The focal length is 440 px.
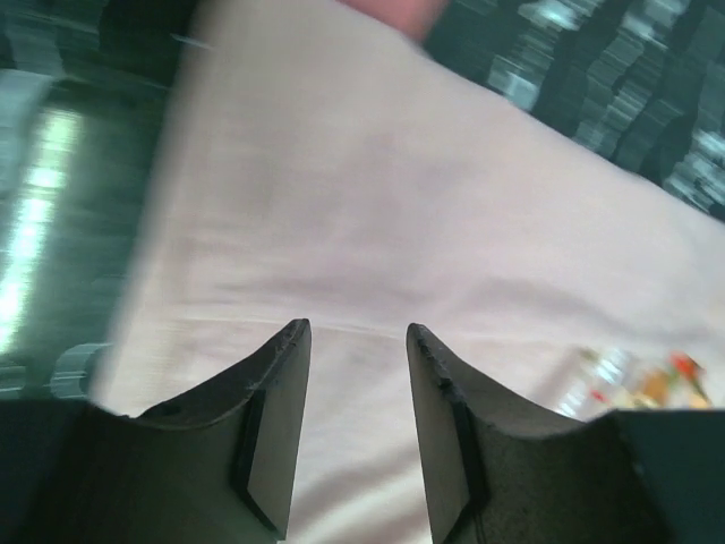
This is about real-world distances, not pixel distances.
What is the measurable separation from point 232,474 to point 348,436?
0.204m

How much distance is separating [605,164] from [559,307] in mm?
91

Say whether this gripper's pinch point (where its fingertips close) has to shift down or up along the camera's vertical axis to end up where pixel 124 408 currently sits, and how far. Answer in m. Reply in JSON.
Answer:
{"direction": "down", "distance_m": 0.041}

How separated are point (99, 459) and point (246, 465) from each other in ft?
0.116

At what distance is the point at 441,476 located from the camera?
0.280ft

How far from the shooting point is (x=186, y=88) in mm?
162

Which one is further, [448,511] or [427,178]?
[427,178]

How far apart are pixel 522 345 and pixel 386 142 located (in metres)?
0.163

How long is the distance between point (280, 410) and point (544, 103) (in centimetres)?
20.6

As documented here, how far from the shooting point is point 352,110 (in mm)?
189

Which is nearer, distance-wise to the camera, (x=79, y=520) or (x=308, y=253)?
(x=79, y=520)

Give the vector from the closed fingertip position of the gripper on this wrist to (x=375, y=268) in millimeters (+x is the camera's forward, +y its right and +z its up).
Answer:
(72, 8, 23)

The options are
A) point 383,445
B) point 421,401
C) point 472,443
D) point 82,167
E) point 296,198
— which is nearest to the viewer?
point 472,443

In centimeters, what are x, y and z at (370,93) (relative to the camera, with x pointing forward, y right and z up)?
(18.9, 0.3, 7.8)

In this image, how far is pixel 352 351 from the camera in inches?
9.27

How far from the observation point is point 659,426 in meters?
0.033

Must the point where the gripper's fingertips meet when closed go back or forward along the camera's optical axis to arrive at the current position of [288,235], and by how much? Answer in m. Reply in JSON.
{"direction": "forward", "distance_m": 0.049}

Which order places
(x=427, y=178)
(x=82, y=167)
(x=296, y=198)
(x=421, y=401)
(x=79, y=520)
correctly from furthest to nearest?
(x=427, y=178)
(x=296, y=198)
(x=82, y=167)
(x=421, y=401)
(x=79, y=520)

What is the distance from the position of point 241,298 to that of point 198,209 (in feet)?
0.147

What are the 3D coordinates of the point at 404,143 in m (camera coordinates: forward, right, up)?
(0.203, 0.019, 0.061)

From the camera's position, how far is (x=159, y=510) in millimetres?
48

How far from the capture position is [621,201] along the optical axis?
0.271 metres

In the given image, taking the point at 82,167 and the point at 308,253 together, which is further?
the point at 308,253

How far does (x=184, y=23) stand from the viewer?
15.4cm

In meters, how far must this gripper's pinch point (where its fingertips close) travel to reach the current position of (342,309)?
0.075

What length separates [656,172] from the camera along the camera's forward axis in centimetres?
27.4

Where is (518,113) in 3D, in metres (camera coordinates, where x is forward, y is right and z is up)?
(0.220, 0.077, 0.081)
